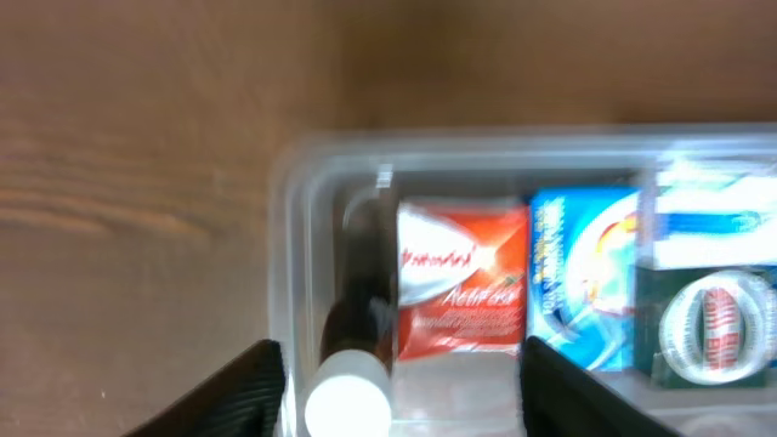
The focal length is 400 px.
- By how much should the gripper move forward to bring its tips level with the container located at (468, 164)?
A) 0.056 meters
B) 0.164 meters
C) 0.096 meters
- B)
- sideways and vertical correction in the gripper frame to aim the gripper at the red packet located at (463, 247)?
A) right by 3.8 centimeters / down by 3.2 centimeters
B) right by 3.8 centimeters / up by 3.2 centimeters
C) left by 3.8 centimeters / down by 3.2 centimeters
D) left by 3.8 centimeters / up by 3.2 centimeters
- A)
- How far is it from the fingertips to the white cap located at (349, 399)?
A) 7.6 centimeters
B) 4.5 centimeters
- B)
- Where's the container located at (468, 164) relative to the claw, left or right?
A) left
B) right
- B)
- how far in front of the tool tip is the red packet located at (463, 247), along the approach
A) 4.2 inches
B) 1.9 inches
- A)
